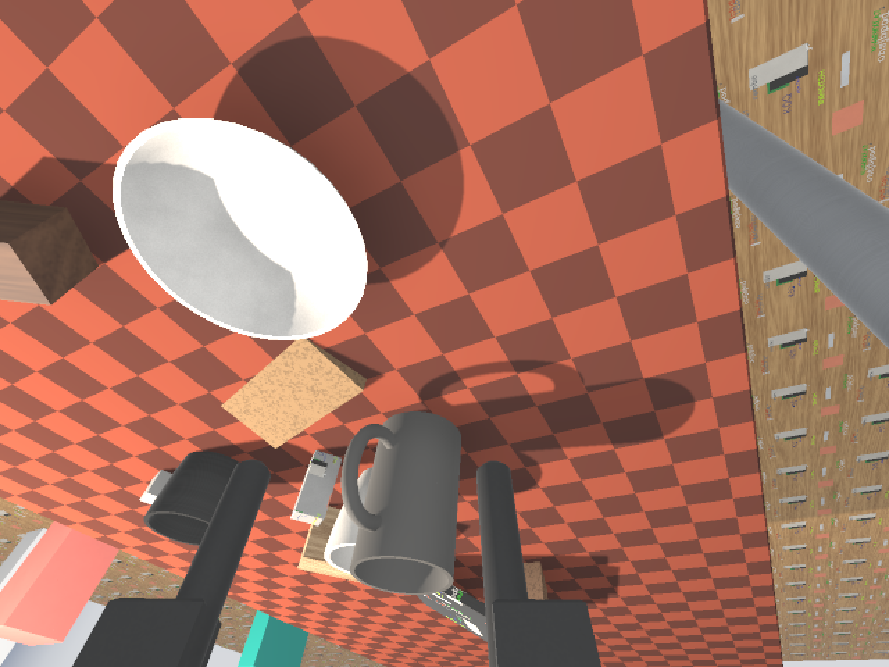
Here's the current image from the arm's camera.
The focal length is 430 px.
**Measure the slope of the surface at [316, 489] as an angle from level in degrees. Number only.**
90

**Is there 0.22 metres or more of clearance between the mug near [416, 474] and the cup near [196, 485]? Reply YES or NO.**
NO.

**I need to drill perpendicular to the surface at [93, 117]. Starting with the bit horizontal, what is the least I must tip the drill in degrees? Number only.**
90

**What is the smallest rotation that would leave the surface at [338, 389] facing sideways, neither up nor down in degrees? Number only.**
79

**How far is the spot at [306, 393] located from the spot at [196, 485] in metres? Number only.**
0.15

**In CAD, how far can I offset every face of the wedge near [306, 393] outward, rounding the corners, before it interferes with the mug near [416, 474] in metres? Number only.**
0.02

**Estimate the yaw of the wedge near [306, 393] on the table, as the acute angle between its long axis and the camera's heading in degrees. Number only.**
41

